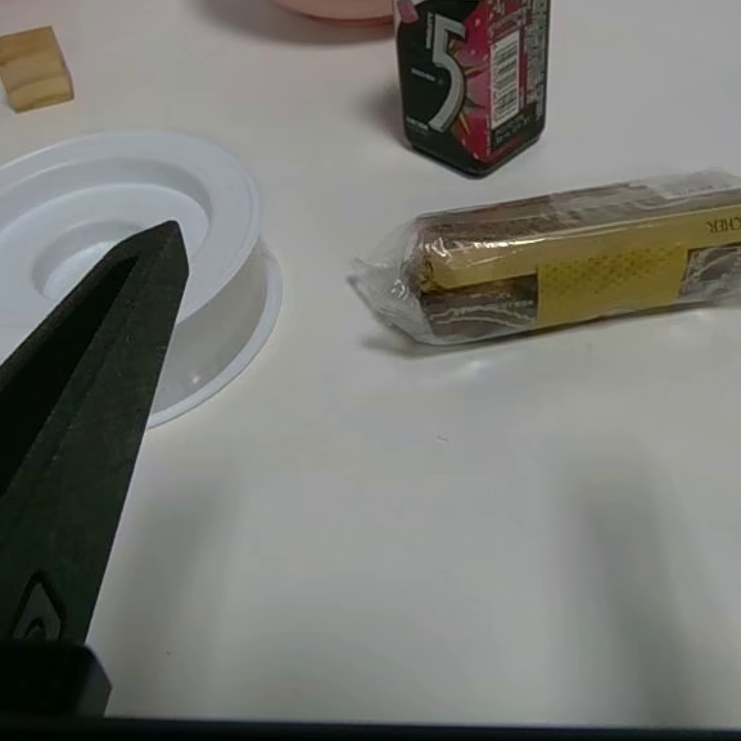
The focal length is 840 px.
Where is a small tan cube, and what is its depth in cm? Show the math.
Position in the image: (27, 55)
Endpoints: (20, 33), (44, 106)
Size in pixels = sqrt((44 - 20)^2 + (106 - 33)^2) = 77 px
Real size: about 3.2 cm
Distance from the camera = focal length * real size / size in pixels = 840 * 3.2 / 77 = 34.9 cm
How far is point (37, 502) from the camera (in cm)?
7.4
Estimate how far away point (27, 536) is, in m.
0.072
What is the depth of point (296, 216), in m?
0.298
